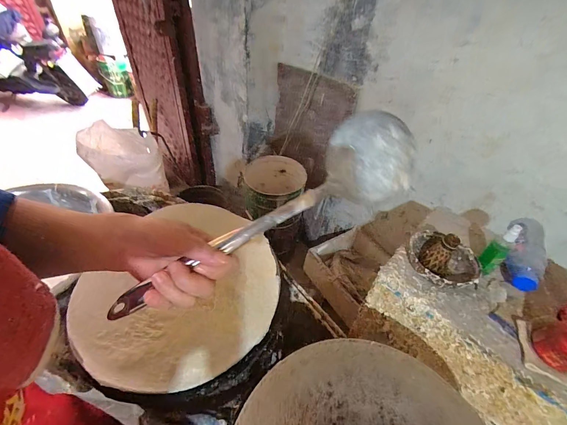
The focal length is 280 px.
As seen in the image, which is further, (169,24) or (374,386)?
(169,24)

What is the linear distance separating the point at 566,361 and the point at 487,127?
0.742m

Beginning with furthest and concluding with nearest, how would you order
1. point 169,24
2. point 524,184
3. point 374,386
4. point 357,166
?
point 169,24
point 524,184
point 374,386
point 357,166

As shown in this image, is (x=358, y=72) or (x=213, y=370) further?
(x=358, y=72)

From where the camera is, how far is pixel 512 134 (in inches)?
35.22

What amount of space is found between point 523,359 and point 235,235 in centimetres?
56.8

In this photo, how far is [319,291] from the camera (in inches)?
55.25

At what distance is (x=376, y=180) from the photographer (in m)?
0.311

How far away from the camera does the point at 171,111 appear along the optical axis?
1778 mm

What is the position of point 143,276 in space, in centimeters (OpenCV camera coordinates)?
(-13.8, 6.3, 28.0)

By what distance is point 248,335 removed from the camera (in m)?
0.485

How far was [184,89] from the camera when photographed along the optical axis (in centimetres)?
155.0

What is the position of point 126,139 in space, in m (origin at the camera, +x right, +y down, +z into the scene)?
(-0.736, -0.344, 1.335)

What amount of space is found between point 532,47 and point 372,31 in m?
0.539

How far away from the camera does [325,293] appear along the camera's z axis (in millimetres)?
1376

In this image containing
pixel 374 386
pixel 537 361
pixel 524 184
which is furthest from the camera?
pixel 524 184

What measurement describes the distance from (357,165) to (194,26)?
1524 millimetres

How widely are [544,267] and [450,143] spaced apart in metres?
0.555

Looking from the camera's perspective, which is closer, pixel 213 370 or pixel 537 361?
pixel 213 370

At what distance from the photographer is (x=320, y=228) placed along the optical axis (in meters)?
1.798

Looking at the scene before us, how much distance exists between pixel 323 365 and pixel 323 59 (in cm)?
116.0

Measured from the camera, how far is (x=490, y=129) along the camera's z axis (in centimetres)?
93.8

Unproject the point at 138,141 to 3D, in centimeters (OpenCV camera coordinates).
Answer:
(-67.8, -33.1, 133.1)
